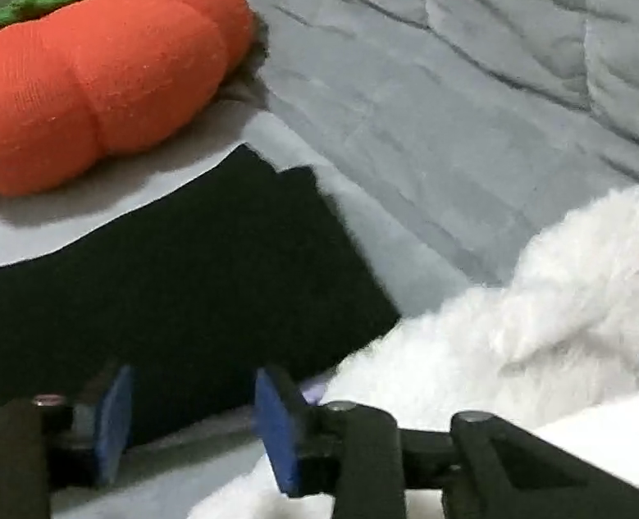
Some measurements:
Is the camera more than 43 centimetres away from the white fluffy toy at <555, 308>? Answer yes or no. no
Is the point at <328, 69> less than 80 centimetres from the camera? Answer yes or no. yes
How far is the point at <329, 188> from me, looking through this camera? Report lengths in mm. 385 millimetres or so.
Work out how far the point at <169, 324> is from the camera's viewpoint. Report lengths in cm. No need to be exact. It's about 27 centimetres away.
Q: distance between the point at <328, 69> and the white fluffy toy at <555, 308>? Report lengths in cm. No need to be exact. About 30 centimetres, straight-line.
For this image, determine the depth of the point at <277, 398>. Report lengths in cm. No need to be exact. The depth is 11 centimetres.
